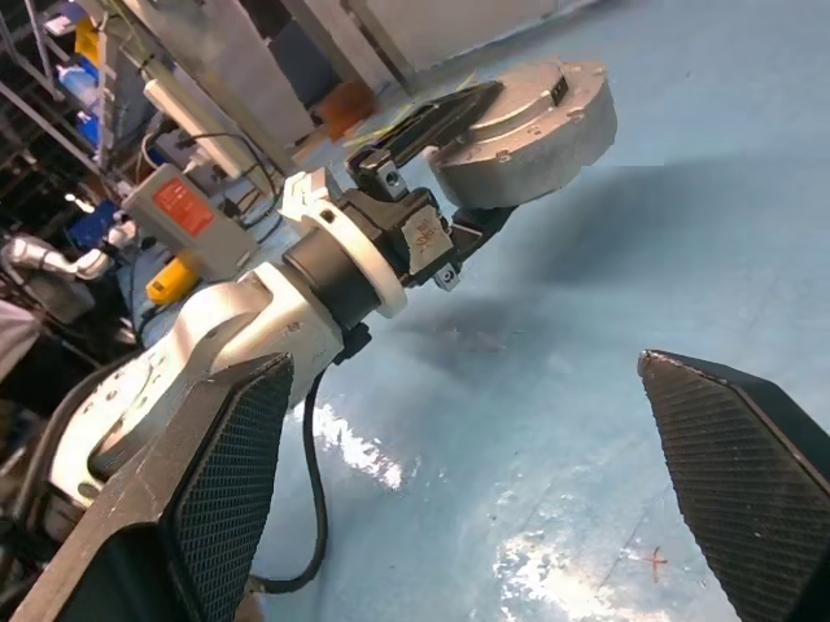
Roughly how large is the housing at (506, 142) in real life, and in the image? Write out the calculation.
Physical size ≈ 8.3 cm
Endpoints: (438, 180), (608, 88)
Apparent size = √((608 − 438)² + (180 − 88)²) = 193 px
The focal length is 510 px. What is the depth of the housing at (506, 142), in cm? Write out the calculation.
Depth = focal length × physical size / apparent size = 510 × 8.3 / 193 = 21.9 cm
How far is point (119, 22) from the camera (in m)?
0.694
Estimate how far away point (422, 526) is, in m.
0.218
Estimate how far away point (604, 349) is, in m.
0.229
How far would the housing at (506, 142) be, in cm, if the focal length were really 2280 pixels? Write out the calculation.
Depth = focal length × physical size / apparent size = 2280 × 8.3 / 193 = 98.1 cm
